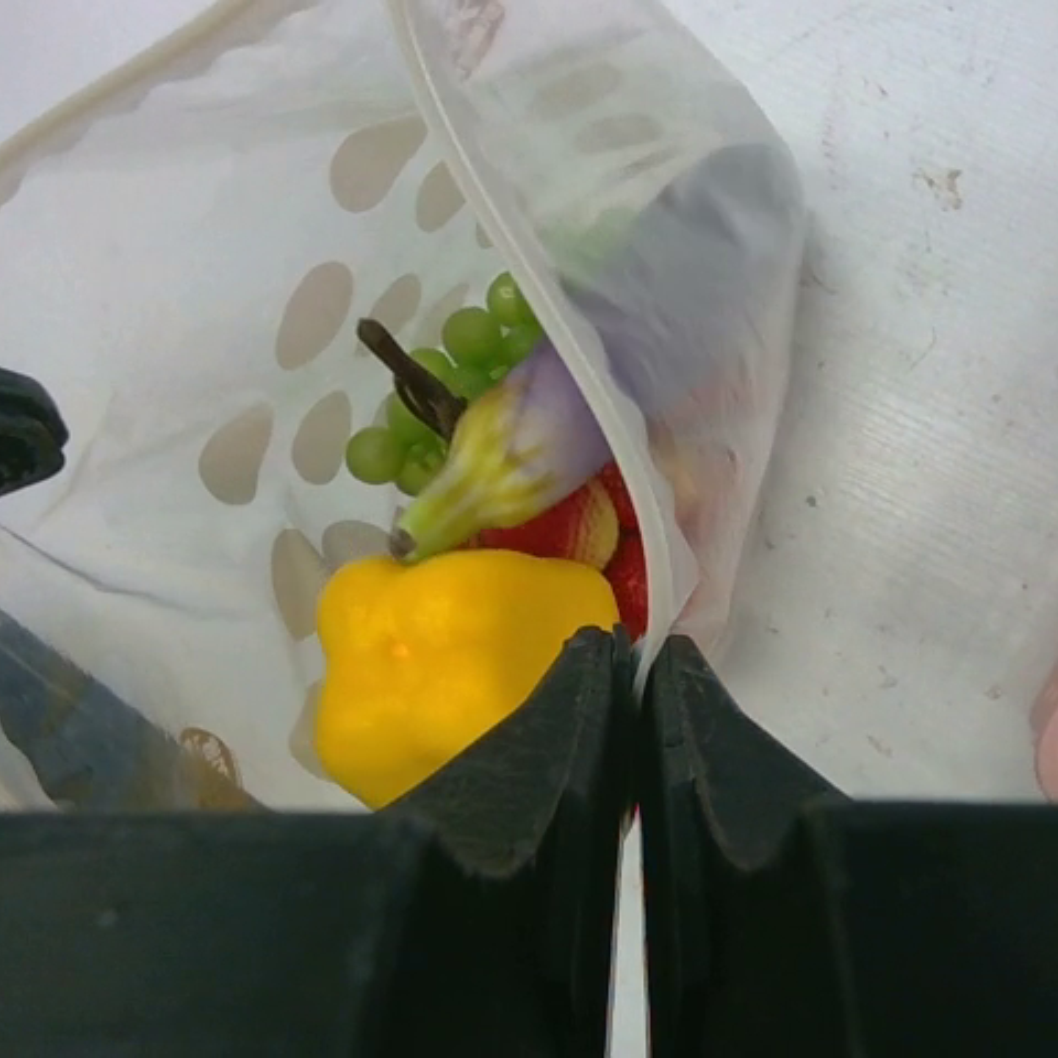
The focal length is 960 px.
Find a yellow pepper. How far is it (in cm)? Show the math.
Pixel: (446, 629)
Opposite edges: (316, 725), (532, 558)
Apparent size = √((532 - 316)² + (725 - 558)²) = 273 px
Real size ≈ 5.6 cm
Distance from the camera = focal length × real size / apparent size = 960 × 5.6 / 273 = 19.7 cm
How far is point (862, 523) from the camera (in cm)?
35.5
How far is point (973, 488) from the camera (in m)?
0.346
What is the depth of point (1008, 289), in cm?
34.8
